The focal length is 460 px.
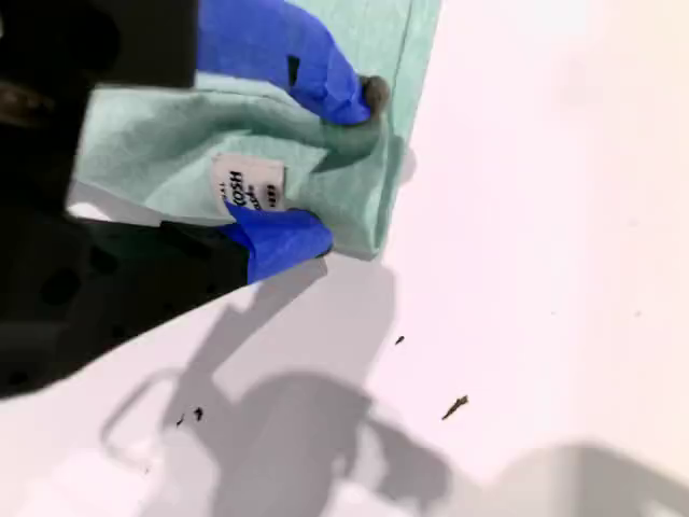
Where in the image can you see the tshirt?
[163,140]

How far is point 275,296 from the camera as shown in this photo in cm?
12.9

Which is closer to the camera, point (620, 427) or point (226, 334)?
point (620, 427)

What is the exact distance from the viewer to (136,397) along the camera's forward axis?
14.0cm

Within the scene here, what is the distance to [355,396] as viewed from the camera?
0.367 ft

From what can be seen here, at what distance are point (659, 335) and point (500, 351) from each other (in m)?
0.030

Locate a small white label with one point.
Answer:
[249, 185]

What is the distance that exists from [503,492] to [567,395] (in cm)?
2.5

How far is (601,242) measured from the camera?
98 mm

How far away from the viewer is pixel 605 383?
0.301 feet

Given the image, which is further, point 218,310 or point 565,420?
point 218,310

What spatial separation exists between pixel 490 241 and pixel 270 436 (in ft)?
0.252

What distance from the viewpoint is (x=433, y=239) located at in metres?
0.113

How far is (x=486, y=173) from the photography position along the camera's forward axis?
11.2 centimetres

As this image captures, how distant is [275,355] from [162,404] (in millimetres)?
40

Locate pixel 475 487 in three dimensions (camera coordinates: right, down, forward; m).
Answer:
(0.022, 0.054, 0.097)

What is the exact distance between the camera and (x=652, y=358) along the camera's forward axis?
0.090 m

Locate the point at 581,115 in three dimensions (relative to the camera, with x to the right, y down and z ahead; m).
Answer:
(0.048, -0.033, 0.106)
